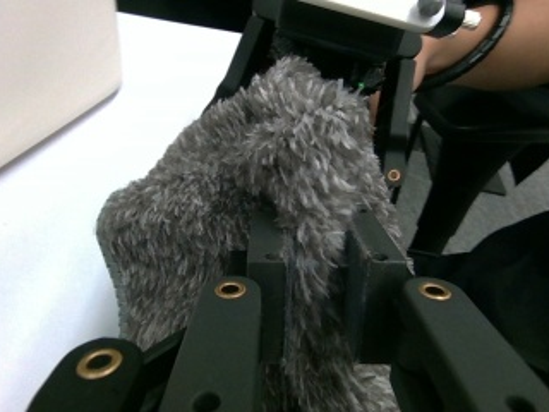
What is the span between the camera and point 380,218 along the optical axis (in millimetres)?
98

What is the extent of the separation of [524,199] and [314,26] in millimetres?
1484

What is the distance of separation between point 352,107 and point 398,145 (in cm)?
7.3

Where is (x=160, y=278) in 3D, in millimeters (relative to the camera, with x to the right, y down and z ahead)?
(-37, 23, 119)

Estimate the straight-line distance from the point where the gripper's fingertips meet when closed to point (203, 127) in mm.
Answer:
53

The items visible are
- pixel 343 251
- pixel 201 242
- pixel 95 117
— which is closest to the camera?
pixel 343 251

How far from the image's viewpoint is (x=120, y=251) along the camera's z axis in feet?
0.392

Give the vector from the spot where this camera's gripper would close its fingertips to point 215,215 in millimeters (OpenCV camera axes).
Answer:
(-29, -4, 0)

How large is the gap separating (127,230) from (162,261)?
0.014m

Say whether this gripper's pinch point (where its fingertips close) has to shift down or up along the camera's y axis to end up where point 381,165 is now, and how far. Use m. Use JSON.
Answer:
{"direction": "up", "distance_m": 0.025}

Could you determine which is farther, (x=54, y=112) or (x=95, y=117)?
(x=95, y=117)

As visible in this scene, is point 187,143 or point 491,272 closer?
point 187,143

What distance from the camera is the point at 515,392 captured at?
4.7cm

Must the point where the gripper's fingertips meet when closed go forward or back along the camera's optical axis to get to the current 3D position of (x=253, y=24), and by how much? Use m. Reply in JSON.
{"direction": "forward", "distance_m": 0.052}

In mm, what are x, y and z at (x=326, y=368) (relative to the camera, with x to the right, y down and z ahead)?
(13, 40, 91)

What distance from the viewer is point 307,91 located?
9.9 cm

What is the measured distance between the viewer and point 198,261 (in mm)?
114

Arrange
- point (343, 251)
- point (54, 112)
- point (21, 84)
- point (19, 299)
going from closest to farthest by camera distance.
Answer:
point (343, 251) < point (19, 299) < point (21, 84) < point (54, 112)

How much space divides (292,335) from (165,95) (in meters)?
0.339

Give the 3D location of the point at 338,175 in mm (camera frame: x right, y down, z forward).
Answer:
(16, -7, 93)

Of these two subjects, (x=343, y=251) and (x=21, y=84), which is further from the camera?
(x=21, y=84)

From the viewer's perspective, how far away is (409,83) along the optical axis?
0.525ft

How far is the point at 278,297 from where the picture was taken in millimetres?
80

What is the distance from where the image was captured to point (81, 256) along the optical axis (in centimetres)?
25.4

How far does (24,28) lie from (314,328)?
0.907ft

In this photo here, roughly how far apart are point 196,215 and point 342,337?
0.054m

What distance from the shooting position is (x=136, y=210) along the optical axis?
11.9 centimetres
